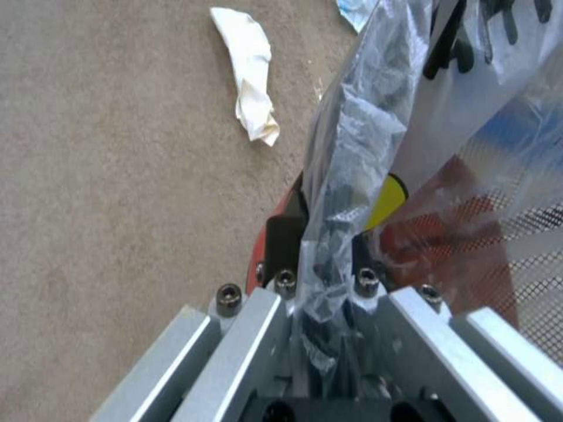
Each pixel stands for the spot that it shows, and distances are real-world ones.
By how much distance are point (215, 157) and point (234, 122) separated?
61mm

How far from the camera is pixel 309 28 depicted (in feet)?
1.952

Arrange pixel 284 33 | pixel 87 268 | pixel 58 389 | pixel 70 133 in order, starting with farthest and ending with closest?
pixel 284 33 → pixel 70 133 → pixel 87 268 → pixel 58 389

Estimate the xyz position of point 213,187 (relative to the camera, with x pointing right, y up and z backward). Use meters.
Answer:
(-0.109, 0.027, -0.448)

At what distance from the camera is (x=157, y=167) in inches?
17.19

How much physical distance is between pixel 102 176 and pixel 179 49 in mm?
219

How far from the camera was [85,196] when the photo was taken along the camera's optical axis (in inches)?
15.78

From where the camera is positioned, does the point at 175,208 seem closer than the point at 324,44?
Yes

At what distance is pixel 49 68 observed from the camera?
0.450 metres

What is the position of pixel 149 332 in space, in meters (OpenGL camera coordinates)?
(-0.174, -0.121, -0.372)

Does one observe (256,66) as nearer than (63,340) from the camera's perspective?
No

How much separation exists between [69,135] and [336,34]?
51.0 centimetres

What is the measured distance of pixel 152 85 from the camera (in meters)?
0.479

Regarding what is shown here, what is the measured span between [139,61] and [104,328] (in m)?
0.331

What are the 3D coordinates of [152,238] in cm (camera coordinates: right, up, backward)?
(-18.5, -3.1, -40.4)

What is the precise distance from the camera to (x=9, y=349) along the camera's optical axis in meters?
0.331

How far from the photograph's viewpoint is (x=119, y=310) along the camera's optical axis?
0.370 meters

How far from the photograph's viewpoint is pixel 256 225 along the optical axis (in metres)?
0.445

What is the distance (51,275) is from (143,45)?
318 millimetres

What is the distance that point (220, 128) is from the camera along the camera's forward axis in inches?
18.95

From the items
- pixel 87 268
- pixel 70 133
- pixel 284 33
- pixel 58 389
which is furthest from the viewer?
pixel 284 33

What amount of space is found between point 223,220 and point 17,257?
0.867 feet

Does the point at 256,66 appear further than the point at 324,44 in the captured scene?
No
